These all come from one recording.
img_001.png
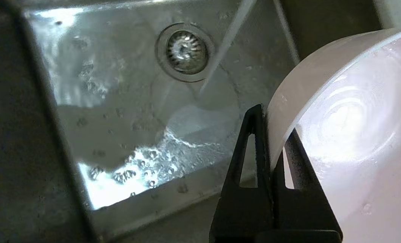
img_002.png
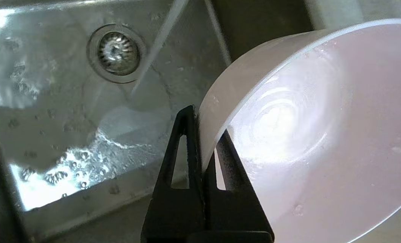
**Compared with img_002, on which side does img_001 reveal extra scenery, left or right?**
left

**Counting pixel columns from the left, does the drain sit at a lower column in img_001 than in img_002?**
no

